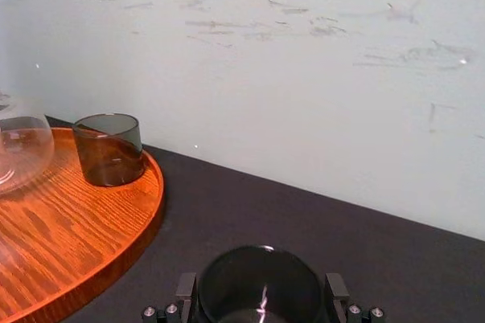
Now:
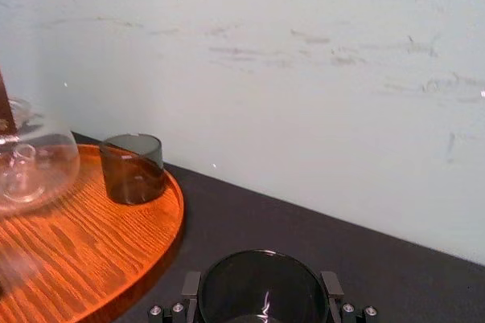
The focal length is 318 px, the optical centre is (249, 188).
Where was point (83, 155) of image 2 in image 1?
[57, 138]
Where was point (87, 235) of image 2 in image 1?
[62, 217]
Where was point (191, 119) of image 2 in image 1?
[170, 98]
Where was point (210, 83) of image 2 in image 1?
[188, 59]
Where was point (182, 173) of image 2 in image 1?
[162, 155]
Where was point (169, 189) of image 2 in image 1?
[149, 170]
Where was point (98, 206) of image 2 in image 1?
[74, 189]
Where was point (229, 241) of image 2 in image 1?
[211, 220]
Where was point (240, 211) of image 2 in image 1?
[222, 190]
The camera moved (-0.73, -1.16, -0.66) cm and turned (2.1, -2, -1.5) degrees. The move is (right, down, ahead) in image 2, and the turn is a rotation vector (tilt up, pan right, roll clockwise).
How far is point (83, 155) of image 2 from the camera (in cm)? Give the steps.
Match in image 1: (57, 138)
Lens distortion: small
Corrected for the turn = (57, 138) rotated by (-2.1, 2, 1.5) degrees = (74, 146)
Disparity in x = 74 - 83 = -9 px, too small to triangulate
Depth by eye ≈ 44.8 cm
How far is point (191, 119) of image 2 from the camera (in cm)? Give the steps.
Match in image 1: (170, 98)
Lens distortion: small
Corrected for the turn = (170, 98) rotated by (-2.1, 2, 1.5) degrees = (185, 109)
Disparity in y = 109 - 119 = -10 px
Pixels from centre = 109 - 188 = -79 px
Depth = (focal length × move down - pixels from centre × move ahead) / disparity = (318 × (-1.16) - (-79) × (-0.66)) / (-10) = (-368.88 - 52.14) / (-10) = -421.02 / (-10) = 42.1 cm
